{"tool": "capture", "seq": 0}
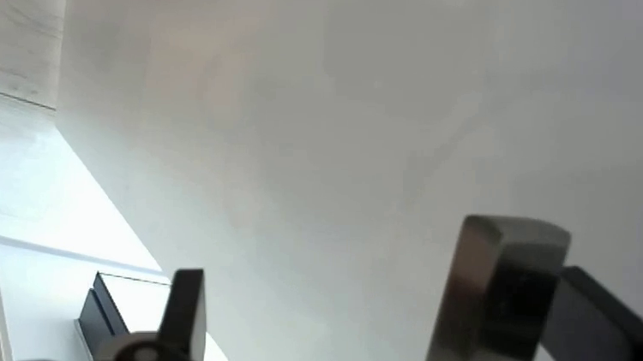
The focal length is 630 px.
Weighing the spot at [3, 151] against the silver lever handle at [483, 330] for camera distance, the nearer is the silver lever handle at [483, 330].
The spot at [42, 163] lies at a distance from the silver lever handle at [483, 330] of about 91.2 cm.
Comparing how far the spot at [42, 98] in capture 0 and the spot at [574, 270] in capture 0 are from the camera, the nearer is the spot at [574, 270] in capture 0.
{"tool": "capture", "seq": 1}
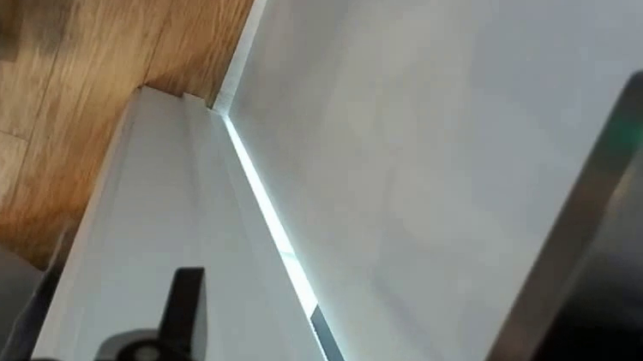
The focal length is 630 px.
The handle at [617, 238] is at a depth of 12.3 cm.
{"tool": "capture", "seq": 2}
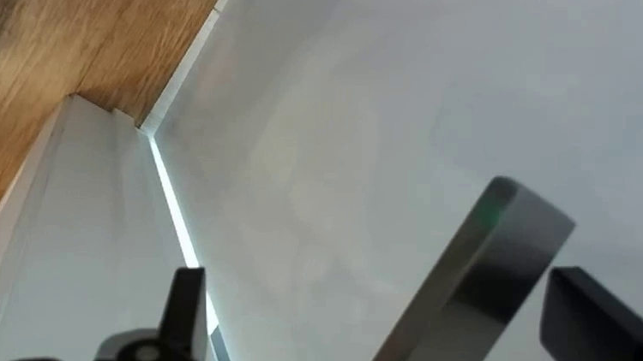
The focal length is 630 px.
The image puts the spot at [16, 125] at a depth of 100.5 cm.
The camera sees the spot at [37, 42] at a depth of 97.8 cm.
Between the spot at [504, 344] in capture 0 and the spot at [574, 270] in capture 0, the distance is 2.5 cm.
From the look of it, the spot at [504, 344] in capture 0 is 14.9 cm from the camera.
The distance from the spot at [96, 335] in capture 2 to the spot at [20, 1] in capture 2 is 79.9 cm.
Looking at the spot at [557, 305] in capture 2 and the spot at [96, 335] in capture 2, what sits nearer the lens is the spot at [557, 305] in capture 2.
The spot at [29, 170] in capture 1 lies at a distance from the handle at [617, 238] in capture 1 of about 105.9 cm.
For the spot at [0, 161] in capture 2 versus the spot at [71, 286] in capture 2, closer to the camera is the spot at [71, 286] in capture 2.
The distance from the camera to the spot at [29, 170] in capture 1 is 102.7 cm.
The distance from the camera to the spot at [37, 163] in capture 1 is 102.8 cm.
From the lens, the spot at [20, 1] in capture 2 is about 95.5 cm away.
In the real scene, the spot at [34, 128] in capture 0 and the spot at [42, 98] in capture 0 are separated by 4.5 cm, point to point.
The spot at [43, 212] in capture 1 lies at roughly 105.4 cm from the camera.
